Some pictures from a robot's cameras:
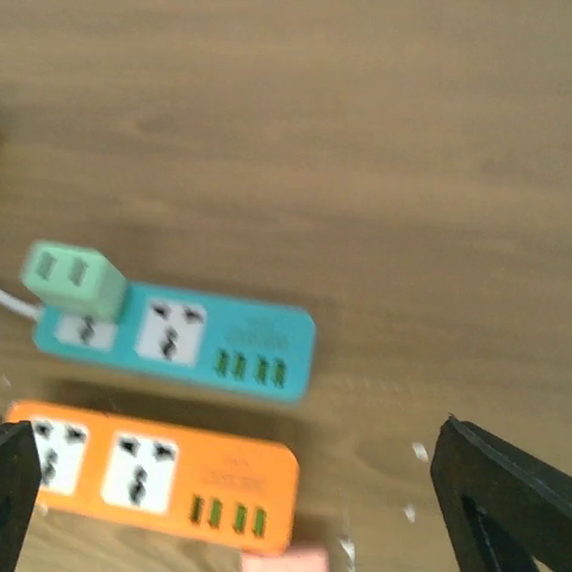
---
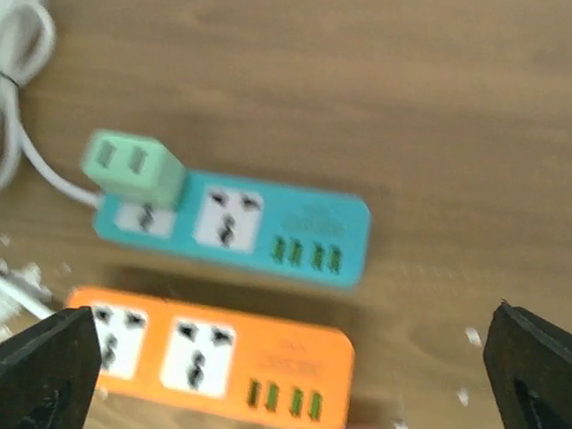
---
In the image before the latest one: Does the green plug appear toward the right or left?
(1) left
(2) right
(1)
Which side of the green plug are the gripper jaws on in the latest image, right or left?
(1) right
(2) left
(1)
